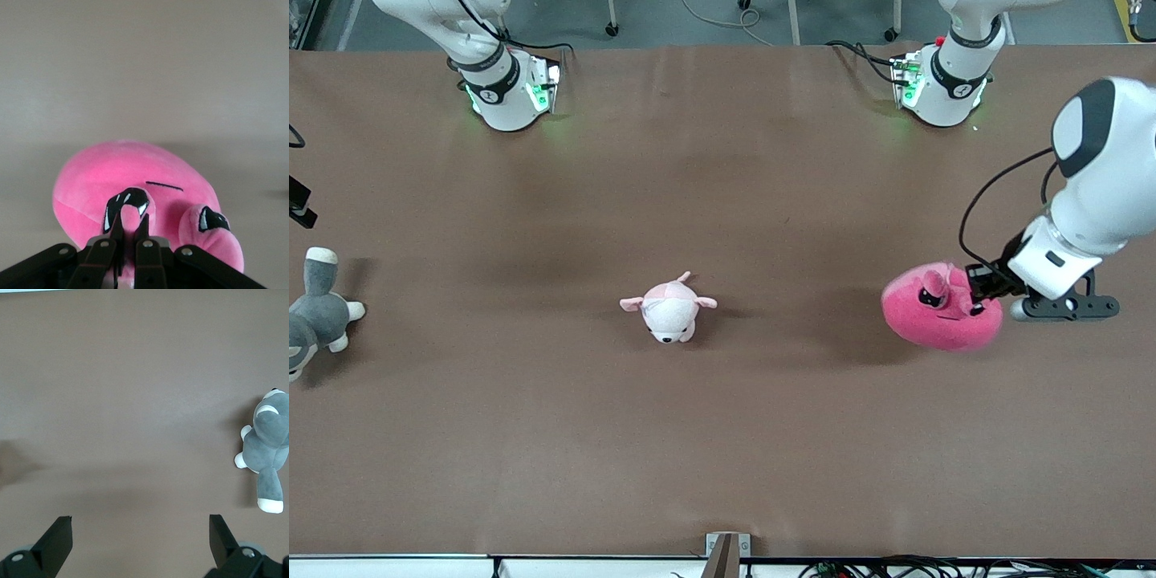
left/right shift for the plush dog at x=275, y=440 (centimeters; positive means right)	+26.3
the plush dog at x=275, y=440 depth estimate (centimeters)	48.5
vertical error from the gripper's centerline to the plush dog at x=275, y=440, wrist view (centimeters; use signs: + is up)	+1.0
